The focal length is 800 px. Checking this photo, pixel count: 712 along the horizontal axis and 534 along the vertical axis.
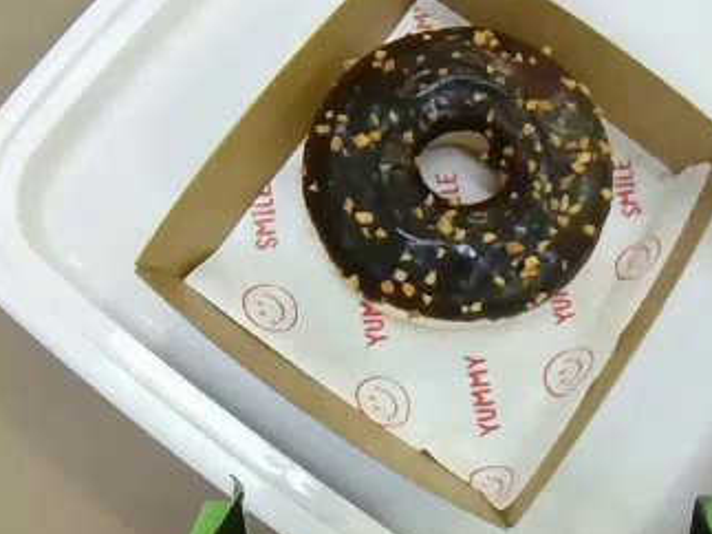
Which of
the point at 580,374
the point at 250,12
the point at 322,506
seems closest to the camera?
the point at 322,506

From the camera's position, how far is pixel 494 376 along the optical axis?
0.798 feet

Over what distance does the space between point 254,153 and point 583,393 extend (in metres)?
0.127

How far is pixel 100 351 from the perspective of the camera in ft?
0.738

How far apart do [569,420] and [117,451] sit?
14.4 centimetres

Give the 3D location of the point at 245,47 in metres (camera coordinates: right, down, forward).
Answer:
(-0.038, -0.074, 0.264)

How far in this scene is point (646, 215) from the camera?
255 mm

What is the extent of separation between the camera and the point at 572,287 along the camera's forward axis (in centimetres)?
25.0

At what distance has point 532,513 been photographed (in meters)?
0.234

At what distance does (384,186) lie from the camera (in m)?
0.225

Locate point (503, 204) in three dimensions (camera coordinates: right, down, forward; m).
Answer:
(0.042, -0.018, 0.223)

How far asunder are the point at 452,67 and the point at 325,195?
54 millimetres

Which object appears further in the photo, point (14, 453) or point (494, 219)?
point (14, 453)

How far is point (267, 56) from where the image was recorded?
264 mm

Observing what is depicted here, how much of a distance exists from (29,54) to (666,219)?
0.769 feet

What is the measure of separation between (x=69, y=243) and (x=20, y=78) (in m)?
0.075

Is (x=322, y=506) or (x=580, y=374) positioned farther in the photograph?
(x=580, y=374)

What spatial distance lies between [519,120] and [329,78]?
6.3 centimetres

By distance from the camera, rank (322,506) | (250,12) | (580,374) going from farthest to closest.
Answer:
(250,12) > (580,374) > (322,506)

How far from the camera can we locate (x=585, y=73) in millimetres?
245

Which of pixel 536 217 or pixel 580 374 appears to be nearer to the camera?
pixel 536 217

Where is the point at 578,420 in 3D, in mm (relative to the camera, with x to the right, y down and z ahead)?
(63, 44, 217)

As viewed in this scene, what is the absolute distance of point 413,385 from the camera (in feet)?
0.794
